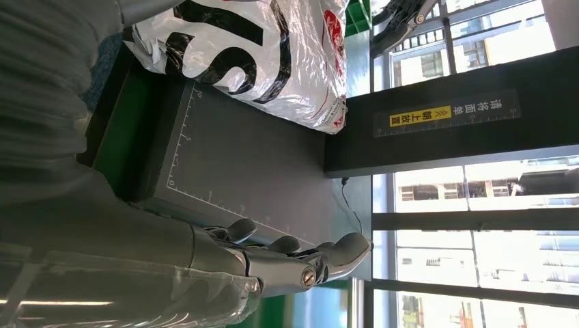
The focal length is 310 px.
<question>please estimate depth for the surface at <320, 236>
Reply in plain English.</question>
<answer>0.272 meters from the camera.</answer>
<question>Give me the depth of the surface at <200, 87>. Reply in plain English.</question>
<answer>The depth is 0.162 meters.</answer>
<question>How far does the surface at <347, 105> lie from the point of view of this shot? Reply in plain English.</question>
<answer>Depth: 0.291 meters.</answer>
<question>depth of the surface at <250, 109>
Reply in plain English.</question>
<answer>Approximately 0.198 meters.</answer>
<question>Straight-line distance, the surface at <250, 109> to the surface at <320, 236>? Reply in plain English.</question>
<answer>Best guess: 0.135 meters.</answer>
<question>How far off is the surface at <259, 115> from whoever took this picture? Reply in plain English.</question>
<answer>The surface at <259, 115> sits about 0.207 meters away.</answer>
